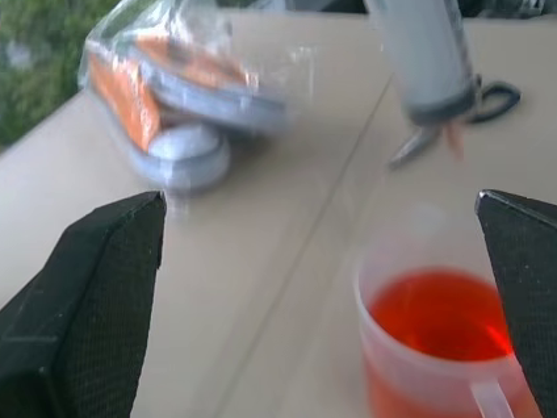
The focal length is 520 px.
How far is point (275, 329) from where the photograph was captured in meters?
0.363

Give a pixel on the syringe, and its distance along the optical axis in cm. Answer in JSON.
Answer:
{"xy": [411, 20], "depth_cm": 25.5}

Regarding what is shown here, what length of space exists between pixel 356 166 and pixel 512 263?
38.4 centimetres

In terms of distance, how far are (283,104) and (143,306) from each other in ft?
1.326

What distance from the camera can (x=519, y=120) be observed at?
1.565ft

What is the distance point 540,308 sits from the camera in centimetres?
8.1

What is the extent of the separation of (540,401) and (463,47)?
0.227m

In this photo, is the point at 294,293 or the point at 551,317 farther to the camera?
the point at 294,293

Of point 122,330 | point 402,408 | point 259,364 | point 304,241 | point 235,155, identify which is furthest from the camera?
point 235,155

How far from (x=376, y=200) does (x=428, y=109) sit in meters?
0.155

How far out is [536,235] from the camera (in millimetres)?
82

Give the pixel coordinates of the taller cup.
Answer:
[447,362]

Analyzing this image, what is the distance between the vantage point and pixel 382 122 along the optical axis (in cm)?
50.8

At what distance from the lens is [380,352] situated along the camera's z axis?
244 mm

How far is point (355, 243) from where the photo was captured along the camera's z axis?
0.408 metres

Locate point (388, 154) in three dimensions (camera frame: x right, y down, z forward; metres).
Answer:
(0.100, -0.051, 0.476)

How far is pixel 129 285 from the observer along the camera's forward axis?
0.080 meters

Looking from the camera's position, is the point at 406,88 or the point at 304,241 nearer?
the point at 406,88

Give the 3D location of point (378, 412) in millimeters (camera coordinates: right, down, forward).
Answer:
(56, 112, 294)
